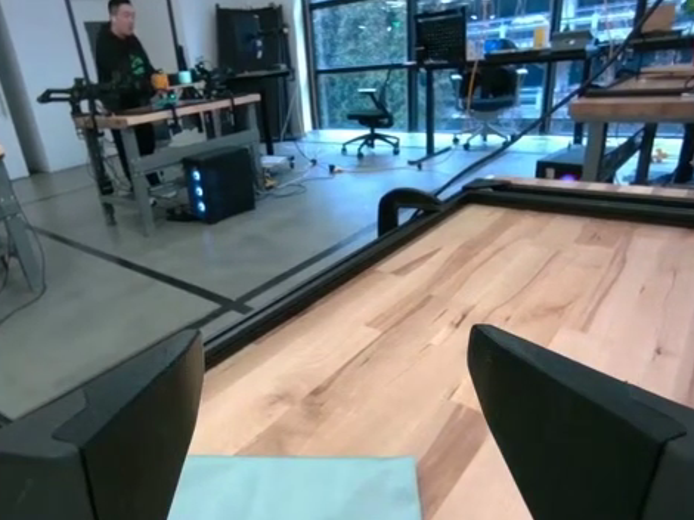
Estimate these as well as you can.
- forward reach from the jaw tips to the blue cloth @ (236, 489): 0.14m
- the blue cloth @ (236, 489) up/down from approach axis (gripper frame): down by 0.18m
- the blue cloth @ (236, 489) left-right offset from the jaws: left by 0.04m
